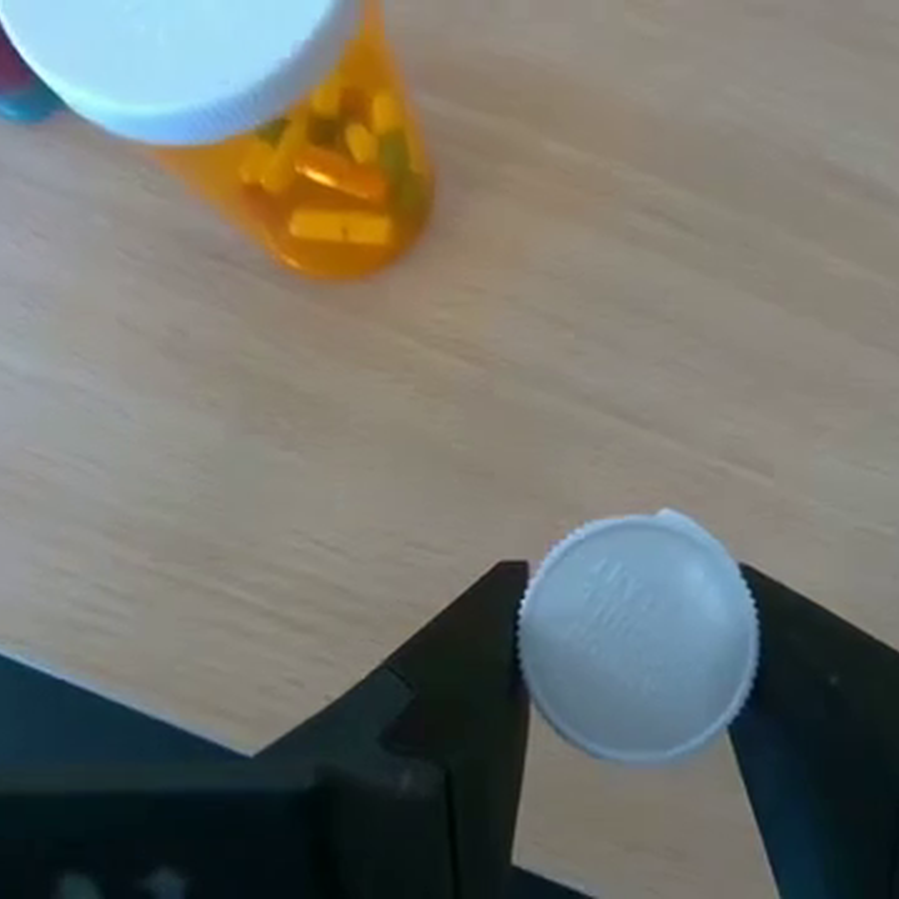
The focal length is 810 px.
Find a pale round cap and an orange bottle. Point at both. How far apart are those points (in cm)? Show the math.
Pale round cap: at (635, 620), depth ≈ 9.0 cm
Orange bottle: at (253, 86), depth ≈ 9.2 cm
Gap across the image ≈ 7.5 cm
Depth gap = 9.2 − 9.0 = 0.2 cm
Straight-line distance = √(gap across the image² + depth gap²) = √(7.5² + 0.2²) = 7.5 cm
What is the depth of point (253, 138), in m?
0.118
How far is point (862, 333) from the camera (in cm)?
15.4
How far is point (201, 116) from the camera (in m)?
0.093
